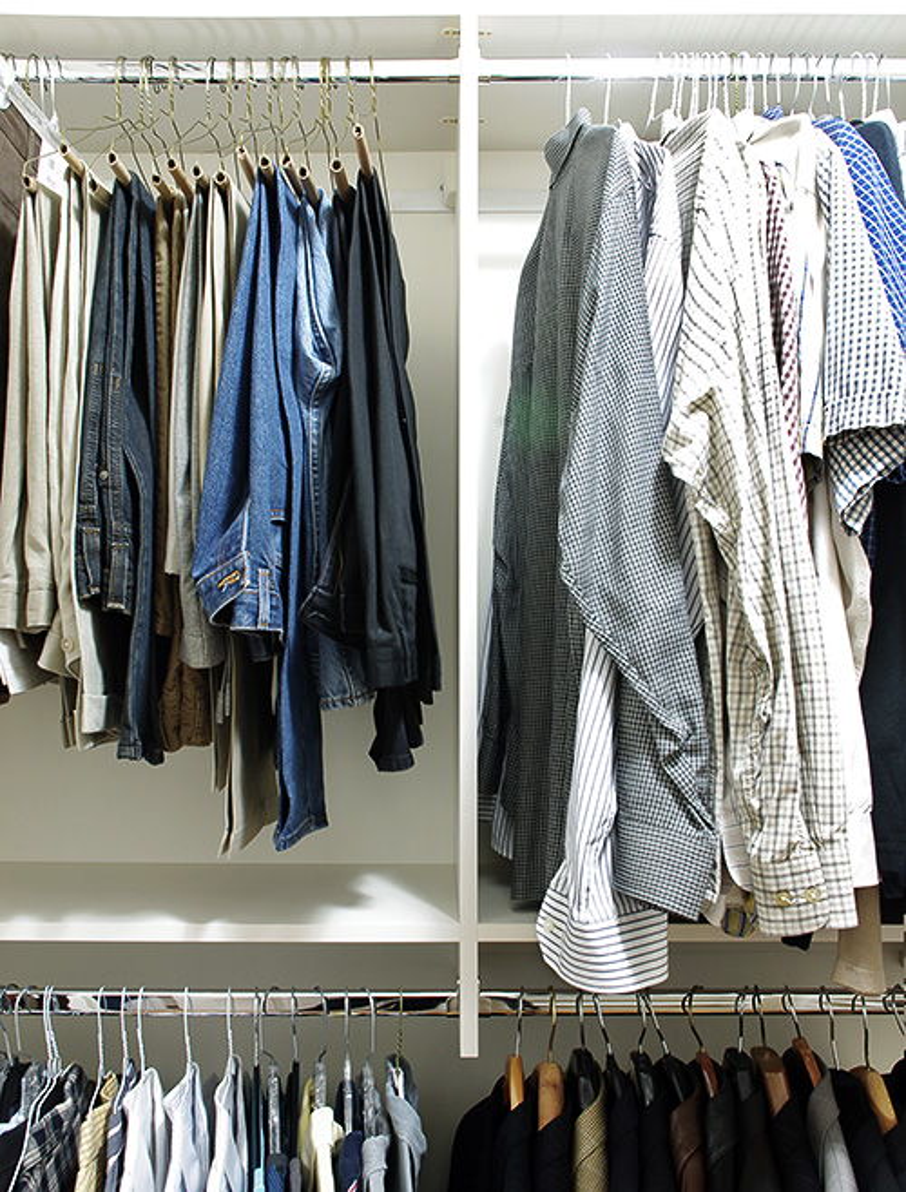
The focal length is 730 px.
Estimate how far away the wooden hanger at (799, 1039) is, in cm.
89.7
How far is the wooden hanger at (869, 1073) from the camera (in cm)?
86.3
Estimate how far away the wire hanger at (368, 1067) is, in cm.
88.6
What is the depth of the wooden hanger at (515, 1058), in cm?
91.7
